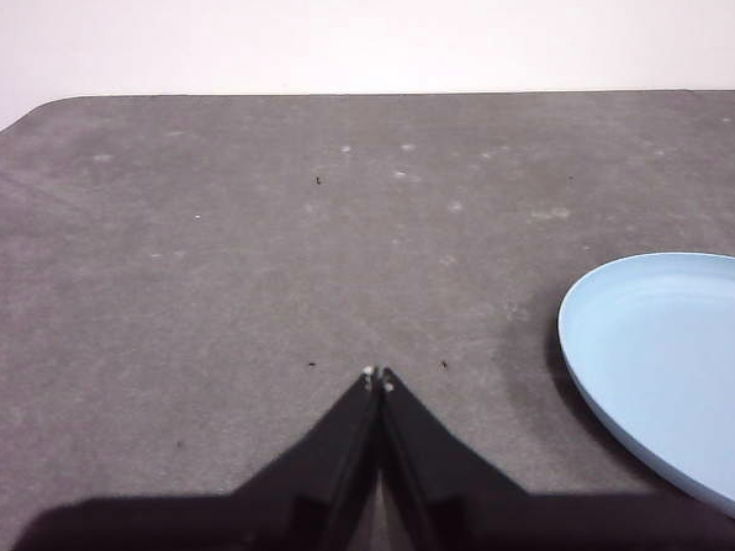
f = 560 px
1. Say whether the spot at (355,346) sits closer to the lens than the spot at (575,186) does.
yes
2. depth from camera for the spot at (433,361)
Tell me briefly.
Estimated at 30.5 cm.
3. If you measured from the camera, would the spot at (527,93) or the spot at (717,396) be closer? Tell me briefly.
The spot at (717,396) is closest.
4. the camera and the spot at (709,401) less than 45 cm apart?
yes
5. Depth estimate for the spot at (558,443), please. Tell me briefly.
It's about 26.0 cm away.
